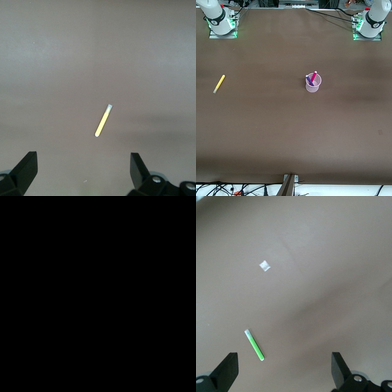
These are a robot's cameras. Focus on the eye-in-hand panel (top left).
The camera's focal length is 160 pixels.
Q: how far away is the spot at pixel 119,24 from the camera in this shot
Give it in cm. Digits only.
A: 55.1
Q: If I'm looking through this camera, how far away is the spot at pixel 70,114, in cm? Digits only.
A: 59.6
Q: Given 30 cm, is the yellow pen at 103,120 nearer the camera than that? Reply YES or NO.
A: NO
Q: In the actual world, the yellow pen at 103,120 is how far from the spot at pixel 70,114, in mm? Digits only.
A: 125
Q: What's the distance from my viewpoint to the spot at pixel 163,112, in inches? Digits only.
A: 23.4
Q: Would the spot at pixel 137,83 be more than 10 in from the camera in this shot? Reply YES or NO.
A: YES
